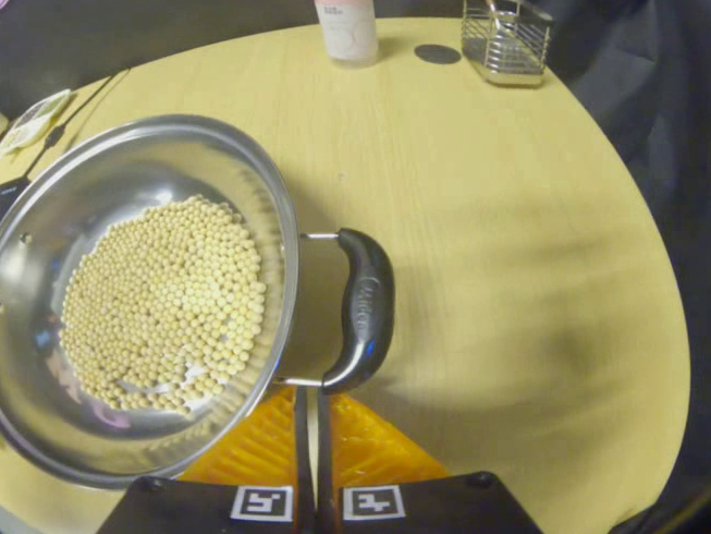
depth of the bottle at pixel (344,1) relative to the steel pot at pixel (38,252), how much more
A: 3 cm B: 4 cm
B
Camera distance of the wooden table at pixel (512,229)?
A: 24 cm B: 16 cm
A
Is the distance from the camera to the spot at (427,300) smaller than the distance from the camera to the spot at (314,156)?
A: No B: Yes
B
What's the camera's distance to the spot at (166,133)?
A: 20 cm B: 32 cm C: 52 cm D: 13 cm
A
